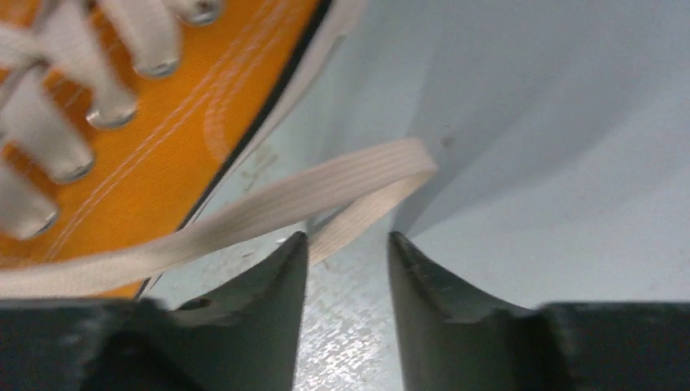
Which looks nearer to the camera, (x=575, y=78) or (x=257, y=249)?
(x=575, y=78)

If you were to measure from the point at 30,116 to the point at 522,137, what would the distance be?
0.453 feet

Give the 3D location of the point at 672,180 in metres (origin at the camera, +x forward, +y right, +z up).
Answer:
(0.124, 0.116, 0.006)

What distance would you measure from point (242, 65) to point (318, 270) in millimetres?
102

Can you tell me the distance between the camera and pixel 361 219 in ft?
0.475

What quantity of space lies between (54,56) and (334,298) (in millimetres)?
139

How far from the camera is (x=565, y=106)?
117 millimetres

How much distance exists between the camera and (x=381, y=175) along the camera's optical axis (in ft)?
0.322

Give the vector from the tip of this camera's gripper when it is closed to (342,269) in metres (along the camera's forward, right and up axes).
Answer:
(0.013, -0.002, -0.016)

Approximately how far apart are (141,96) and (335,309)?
0.427 ft

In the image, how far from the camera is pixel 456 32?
0.364ft

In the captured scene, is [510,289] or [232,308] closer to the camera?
[232,308]

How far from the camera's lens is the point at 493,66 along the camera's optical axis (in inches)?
4.50

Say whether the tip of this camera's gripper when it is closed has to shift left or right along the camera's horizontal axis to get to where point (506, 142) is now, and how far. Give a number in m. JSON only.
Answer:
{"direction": "right", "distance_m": 0.058}

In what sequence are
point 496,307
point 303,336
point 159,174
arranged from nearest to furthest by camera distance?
point 496,307
point 159,174
point 303,336

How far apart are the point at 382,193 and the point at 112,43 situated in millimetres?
93

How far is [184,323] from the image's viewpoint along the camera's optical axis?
1.64 inches

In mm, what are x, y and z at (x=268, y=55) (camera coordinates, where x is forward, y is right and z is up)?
(90, -21, 36)

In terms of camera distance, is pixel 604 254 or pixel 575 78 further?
pixel 604 254

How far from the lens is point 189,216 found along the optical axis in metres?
0.121

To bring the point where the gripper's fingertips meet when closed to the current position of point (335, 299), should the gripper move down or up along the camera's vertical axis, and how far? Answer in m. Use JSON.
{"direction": "down", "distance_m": 0.033}

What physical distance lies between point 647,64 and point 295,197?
0.382ft

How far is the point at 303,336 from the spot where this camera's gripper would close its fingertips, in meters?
0.073

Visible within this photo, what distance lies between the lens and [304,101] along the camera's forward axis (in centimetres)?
12.7

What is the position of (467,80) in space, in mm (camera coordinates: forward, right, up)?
(117, 40, 39)

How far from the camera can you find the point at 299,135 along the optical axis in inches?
5.29

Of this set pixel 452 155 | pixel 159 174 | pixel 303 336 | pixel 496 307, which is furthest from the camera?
pixel 303 336
